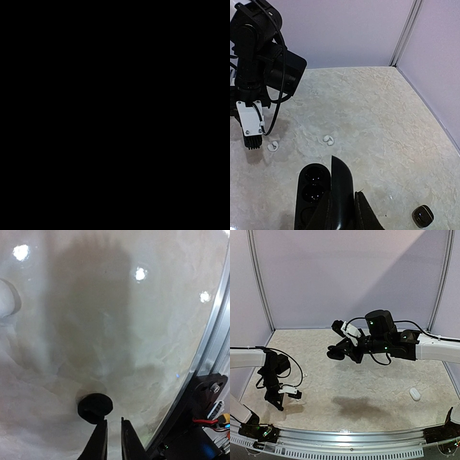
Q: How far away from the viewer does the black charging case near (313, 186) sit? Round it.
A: 10 cm
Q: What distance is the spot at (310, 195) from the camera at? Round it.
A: 10 cm
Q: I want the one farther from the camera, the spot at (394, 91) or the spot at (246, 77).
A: The spot at (394, 91)
